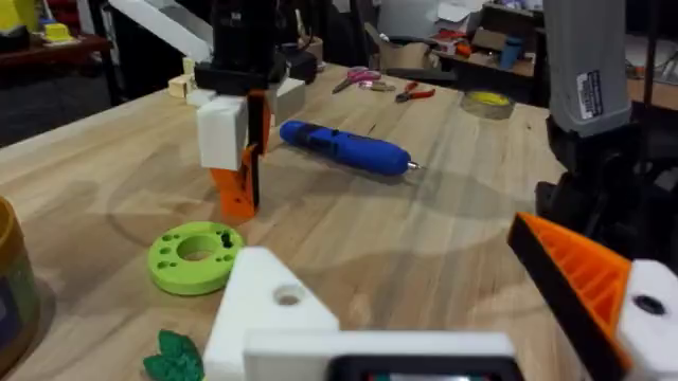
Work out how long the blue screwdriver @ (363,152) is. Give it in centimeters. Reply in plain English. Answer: Approximately 21.9 cm.
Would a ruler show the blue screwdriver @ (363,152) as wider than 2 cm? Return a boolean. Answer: True
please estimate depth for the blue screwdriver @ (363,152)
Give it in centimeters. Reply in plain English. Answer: 54.4 cm.
